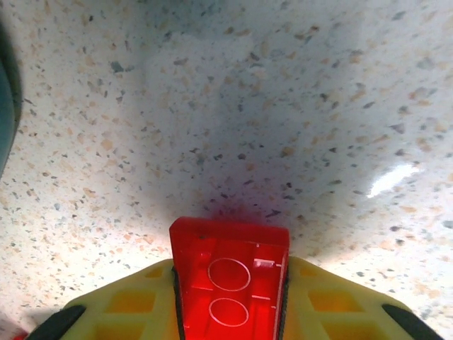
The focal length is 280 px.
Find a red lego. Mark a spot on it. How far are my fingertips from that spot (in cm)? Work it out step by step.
Where the fingertips would meet: pixel (231, 275), depth ≈ 9.3 cm
Red lego: pixel (230, 263), depth ≈ 8.0 cm
Ahead = object depth − fingertip depth = 8.0 − 9.3 = -1.3 cm
Right of the fingertips ≈ -0.1 cm
Down from the fingertips ≈ -0.8 cm
Straight-line distance = √(ahead² + right² + down²) = √((-1.3)² + (-0.1)² + (-0.8)²) = 1.5 cm
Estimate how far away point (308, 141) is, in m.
0.081
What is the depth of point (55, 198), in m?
0.114
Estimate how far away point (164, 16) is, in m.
0.076
